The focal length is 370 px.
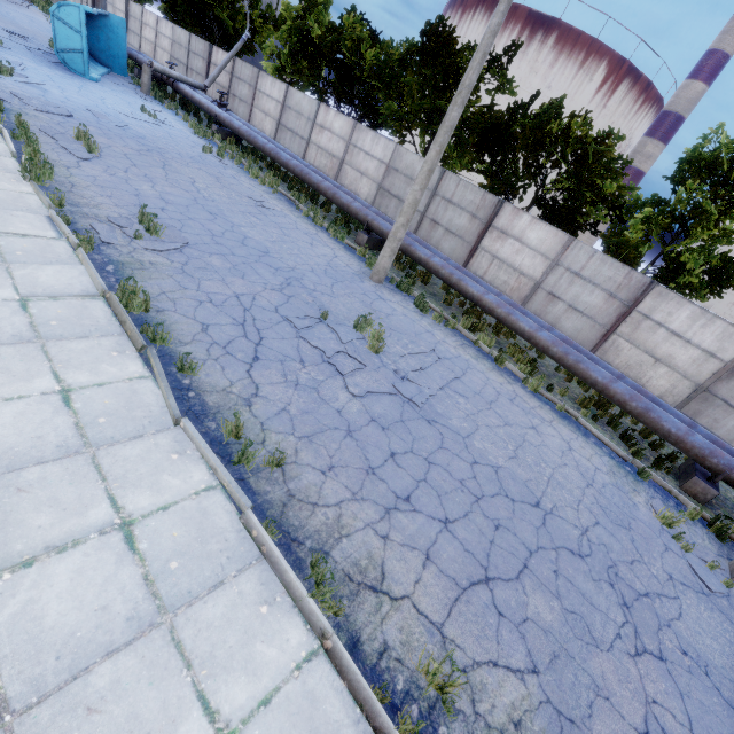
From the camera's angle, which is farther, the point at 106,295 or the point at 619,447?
the point at 619,447

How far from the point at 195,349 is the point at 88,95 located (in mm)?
17670

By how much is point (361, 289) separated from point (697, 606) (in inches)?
388

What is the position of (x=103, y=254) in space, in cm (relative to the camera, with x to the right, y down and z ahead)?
(-505, -217, 704)

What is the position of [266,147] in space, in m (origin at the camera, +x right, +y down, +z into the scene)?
(-4.77, -10.44, 17.44)

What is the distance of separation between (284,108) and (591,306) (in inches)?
753

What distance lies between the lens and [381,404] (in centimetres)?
691

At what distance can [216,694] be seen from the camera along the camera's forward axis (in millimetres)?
2920

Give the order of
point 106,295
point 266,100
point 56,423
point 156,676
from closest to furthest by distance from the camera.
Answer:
point 156,676 → point 56,423 → point 106,295 → point 266,100

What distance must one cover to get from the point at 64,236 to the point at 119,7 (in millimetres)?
39492

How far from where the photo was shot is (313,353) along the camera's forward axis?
731cm

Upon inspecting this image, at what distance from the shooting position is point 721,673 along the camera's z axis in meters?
5.19

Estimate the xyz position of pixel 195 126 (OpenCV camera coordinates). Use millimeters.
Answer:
(-8533, -11958, 18266)

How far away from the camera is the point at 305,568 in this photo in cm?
397

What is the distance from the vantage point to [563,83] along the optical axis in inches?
2653

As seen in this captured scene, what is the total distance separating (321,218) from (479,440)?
1218 cm

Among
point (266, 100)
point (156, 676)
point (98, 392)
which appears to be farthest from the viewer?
point (266, 100)

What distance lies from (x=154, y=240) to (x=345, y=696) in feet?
29.3

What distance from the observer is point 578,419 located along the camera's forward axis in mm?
9953

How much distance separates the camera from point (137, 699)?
273 cm

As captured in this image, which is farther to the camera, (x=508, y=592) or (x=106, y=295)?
(x=106, y=295)

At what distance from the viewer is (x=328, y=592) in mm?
3596

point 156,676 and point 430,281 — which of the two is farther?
point 430,281
